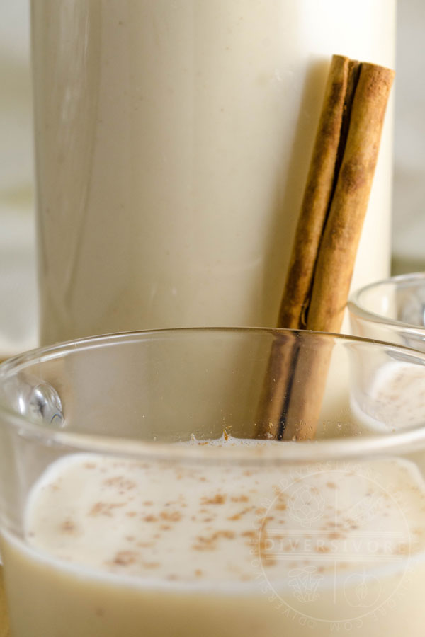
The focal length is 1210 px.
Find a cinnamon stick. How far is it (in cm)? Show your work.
Pixel: (328, 240)
Endpoints: (285, 435), (365, 64)
Apparent size = √((365 - 285)² + (435 - 64)²) = 380 px
True size ≈ 7.8 cm
Depth = focal length × true size / apparent size = 1210 × 7.8 / 380 = 24.8 cm
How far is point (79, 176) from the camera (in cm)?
24.7
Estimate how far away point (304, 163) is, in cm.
24.8
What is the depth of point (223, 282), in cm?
24.6
